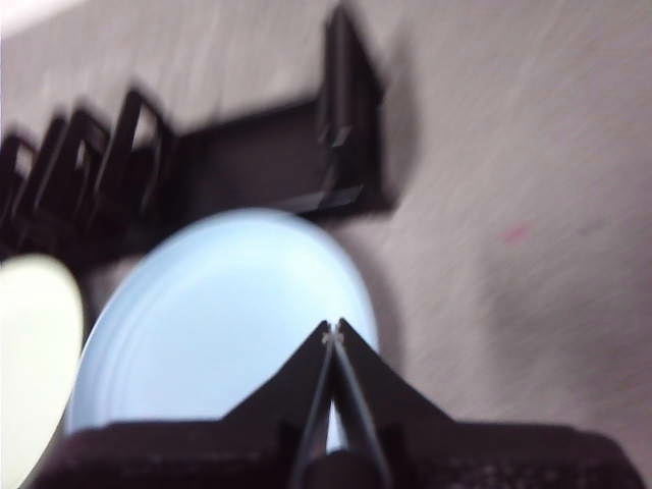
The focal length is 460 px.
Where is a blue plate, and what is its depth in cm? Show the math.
Pixel: (219, 316)
Edge pixels: (78, 374), (350, 260)
Size in the image = √((350 - 78)² + (374 - 260)²) = 295 px
Real size ≈ 19.3 cm
Distance = focal length · real size / size in the image = 460 · 19.3 / 295 = 30.1 cm
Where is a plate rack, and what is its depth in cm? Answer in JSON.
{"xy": [255, 168], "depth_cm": 35.5}
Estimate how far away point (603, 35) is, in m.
0.294
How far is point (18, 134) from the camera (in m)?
0.389
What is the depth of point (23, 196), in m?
0.323
